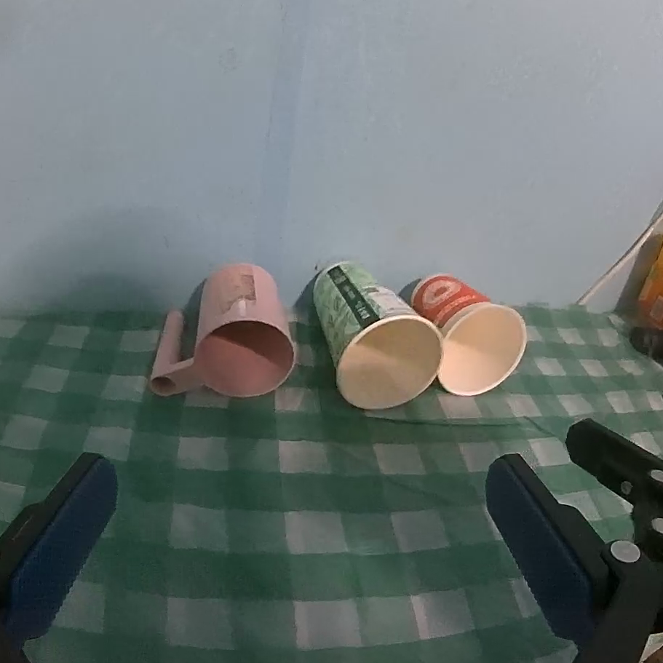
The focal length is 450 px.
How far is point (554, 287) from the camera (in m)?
0.506
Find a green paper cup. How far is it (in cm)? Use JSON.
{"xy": [388, 351], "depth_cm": 36.3}
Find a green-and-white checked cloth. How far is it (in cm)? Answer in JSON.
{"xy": [300, 592], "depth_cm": 22.3}
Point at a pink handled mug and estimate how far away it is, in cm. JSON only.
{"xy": [243, 355], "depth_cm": 35.9}
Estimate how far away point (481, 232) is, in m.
0.441
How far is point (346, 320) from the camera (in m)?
0.339
